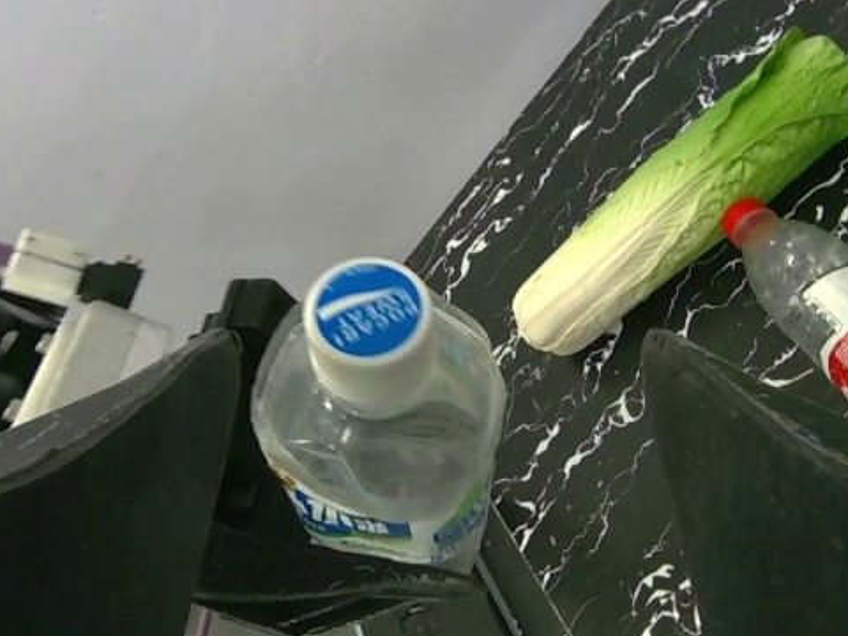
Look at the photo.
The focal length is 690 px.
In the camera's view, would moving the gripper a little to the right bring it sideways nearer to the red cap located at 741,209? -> yes
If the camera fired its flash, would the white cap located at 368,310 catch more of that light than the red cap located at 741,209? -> yes
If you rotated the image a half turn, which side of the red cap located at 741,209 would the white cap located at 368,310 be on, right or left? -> right
